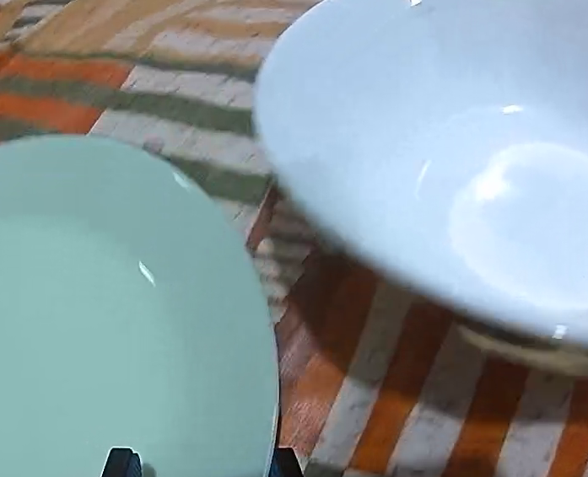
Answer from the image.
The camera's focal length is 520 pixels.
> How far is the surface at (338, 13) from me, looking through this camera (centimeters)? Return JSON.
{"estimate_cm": 15.1}
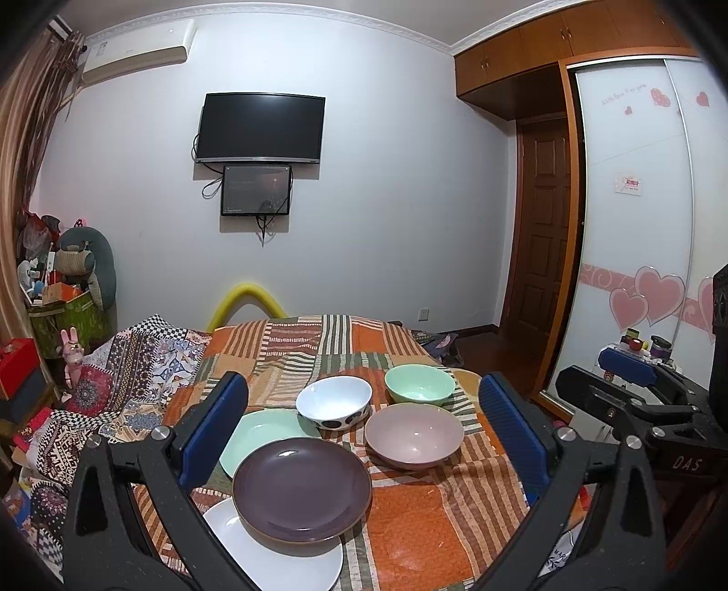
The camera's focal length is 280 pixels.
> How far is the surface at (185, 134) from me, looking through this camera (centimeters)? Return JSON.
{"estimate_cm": 118.3}
